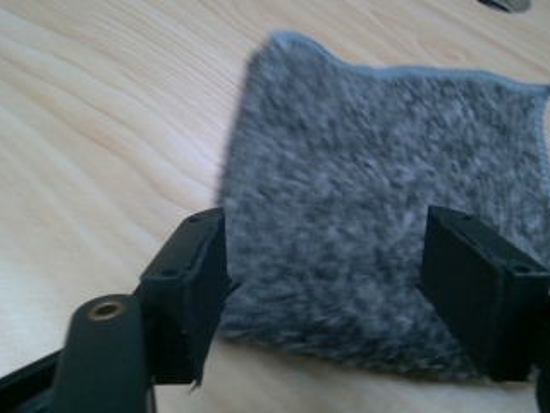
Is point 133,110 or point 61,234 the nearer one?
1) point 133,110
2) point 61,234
2) point 61,234
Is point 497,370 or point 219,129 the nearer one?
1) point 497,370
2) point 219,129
1) point 497,370
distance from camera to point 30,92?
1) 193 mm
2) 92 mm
1) 193 mm
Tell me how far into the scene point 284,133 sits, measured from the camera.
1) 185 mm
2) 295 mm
1) 185 mm
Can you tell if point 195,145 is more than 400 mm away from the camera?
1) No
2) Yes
1) No
